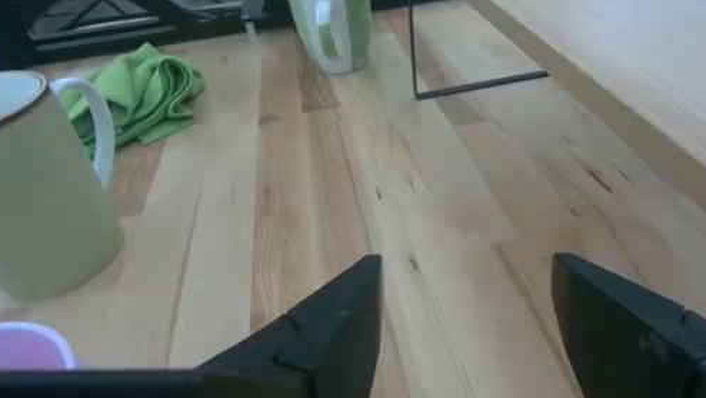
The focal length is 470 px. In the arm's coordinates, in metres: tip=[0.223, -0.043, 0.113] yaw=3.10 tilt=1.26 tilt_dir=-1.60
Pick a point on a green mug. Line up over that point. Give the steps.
Green mug: pixel (327, 16)
Spot straight below the gripper: below the image
Gap right in the image ≈ -0.111 m
Gap up in the image ≈ 0.400 m
Image right, in the arm's axes = (cos(yaw), sin(yaw)) = (cos(3.10), sin(3.10)) = (-0.999, 0.042)
Image up, in the arm's axes = (-sin(yaw), cos(yaw)) = (-0.042, -0.999)
Move = gap right × image right + gap up × image up = -0.111 × (-0.999, 0.042) + 0.400 × (-0.042, -0.999) = (0.094, -0.404) m
Goal = tip + move = (0.223, -0.043) + (0.094, -0.404) = (0.317, -0.447) m
Length of the move = √(0.094² + (-0.404)²) = 0.415 m
Lined up already (within 0.02 m)? 0.415 ≥ 0.02, so no
